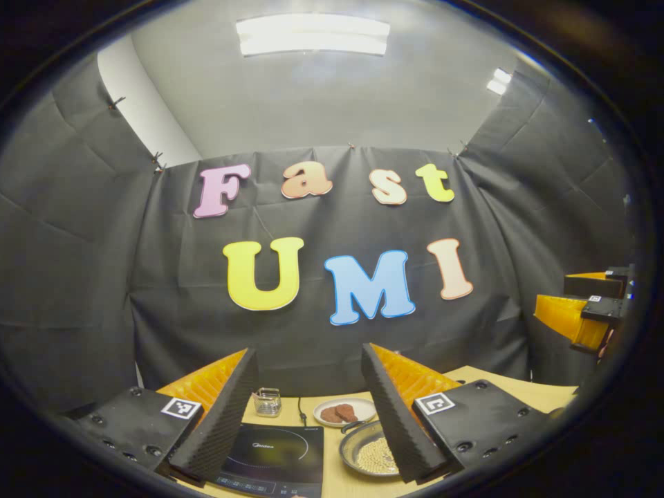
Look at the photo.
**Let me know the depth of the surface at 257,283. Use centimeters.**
87.9

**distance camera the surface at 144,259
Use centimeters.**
81.0

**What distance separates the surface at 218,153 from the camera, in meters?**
2.645

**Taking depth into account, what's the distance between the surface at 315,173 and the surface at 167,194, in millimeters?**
920

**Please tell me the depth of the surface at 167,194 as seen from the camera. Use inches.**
40.9

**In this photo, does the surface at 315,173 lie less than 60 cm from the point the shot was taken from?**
No

